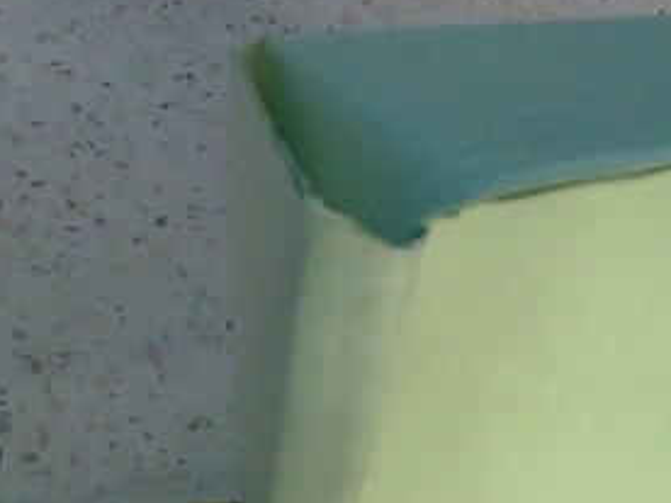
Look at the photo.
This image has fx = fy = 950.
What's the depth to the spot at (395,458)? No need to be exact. From the lens, the spot at (395,458) is about 13 cm away.
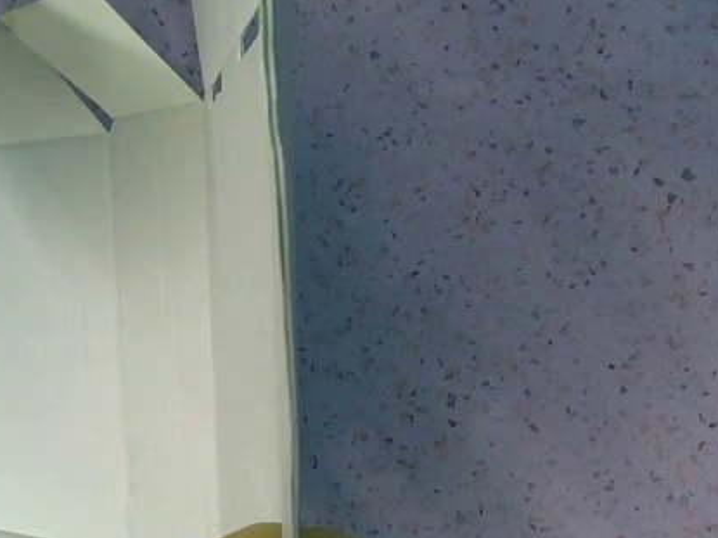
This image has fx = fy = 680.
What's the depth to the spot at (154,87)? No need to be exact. From the lens, the spot at (154,87) is about 24 cm away.
